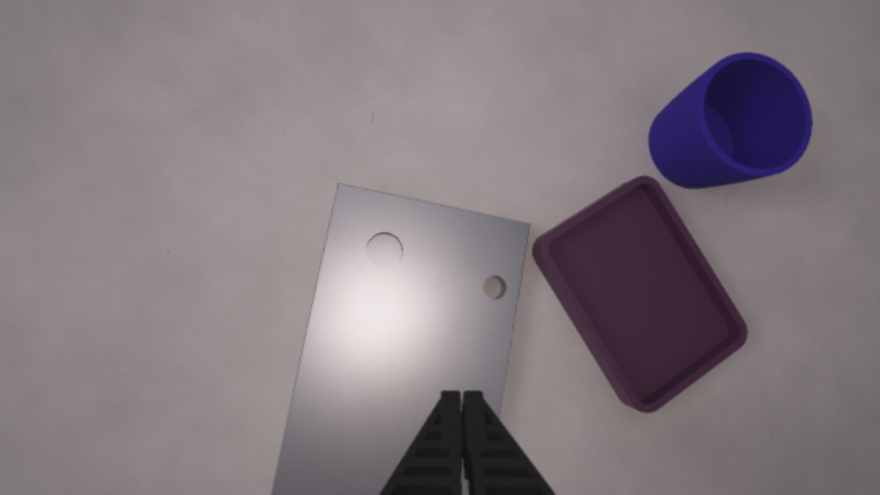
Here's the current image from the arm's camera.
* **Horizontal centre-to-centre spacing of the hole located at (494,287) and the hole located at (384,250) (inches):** 2.1
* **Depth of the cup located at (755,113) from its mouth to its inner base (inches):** 1.6
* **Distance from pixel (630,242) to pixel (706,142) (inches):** 2.3
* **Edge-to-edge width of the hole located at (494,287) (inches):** 0.4
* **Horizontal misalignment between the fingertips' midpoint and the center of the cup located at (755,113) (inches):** 7.1
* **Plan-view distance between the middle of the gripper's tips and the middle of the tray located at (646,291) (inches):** 4.4
